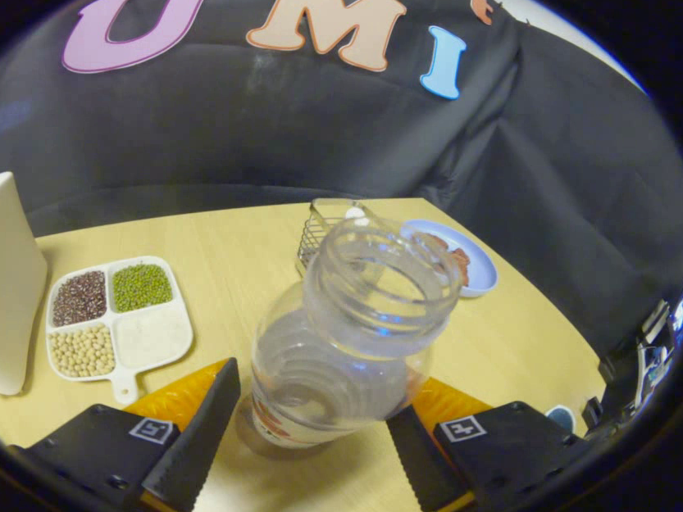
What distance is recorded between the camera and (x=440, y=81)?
0.567 metres

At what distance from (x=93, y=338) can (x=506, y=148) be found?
121.5cm

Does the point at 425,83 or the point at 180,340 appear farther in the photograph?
the point at 425,83

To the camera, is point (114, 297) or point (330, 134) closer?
point (114, 297)

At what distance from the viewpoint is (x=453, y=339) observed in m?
0.299

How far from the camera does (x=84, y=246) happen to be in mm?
232

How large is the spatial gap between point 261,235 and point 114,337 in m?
0.245

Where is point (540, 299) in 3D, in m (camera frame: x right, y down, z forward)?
(0.436, 0.102, 0.457)

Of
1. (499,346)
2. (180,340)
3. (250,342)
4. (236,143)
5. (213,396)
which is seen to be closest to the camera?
(213,396)

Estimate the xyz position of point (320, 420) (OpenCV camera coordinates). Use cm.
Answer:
(-0.6, 6.8, 7.9)

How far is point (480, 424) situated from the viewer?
0.064 metres

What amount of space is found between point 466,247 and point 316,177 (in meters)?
0.369

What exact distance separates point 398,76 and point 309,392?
0.717 meters

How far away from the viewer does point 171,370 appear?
16.5 centimetres

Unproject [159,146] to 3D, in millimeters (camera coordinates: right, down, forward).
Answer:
(-316, -230, 358)

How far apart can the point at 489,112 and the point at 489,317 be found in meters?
0.858

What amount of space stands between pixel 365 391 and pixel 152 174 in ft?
1.704

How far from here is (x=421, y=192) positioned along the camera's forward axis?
2.639 feet

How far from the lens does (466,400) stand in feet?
0.293

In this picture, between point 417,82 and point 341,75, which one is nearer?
point 341,75

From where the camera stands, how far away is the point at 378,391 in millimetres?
76

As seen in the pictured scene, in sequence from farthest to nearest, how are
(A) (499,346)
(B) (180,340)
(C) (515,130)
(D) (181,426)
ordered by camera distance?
(C) (515,130), (A) (499,346), (B) (180,340), (D) (181,426)

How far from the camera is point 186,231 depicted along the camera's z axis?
319mm
